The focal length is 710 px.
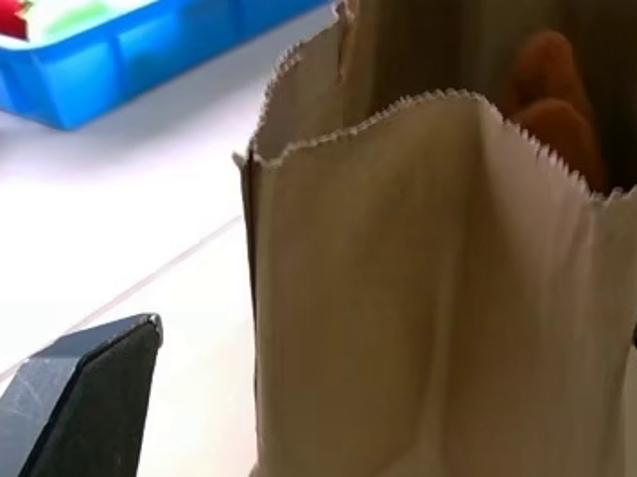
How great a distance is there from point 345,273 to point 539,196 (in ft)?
0.113

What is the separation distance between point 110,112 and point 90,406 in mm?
439

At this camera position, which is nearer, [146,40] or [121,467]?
[121,467]

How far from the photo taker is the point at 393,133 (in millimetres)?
111

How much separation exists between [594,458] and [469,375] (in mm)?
29

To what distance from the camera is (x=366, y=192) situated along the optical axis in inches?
4.48

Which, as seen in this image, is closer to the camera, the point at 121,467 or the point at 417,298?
the point at 121,467

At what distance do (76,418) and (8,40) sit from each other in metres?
0.417

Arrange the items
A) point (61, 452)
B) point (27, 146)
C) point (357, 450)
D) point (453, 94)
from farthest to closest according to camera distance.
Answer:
point (27, 146) > point (357, 450) > point (453, 94) > point (61, 452)

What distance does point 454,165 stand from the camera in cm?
11.5

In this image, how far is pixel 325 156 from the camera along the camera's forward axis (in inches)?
4.29

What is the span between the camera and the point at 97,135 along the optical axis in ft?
1.503

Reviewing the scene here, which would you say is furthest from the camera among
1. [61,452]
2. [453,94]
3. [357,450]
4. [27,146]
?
[27,146]

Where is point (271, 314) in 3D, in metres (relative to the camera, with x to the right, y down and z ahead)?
(-0.008, 0.013, 0.122)

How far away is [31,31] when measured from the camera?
1.600 feet

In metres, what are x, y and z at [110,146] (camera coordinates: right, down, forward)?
(-0.126, -0.055, 0.440)

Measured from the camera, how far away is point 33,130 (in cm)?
47.5

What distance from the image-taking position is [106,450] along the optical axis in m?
0.078

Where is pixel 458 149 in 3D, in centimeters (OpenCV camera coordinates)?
(2.2, -1.4, 11.4)

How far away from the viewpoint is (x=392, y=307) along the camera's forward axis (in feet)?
0.414

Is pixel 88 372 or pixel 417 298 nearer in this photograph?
pixel 88 372

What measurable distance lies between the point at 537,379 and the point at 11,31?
52.2 cm
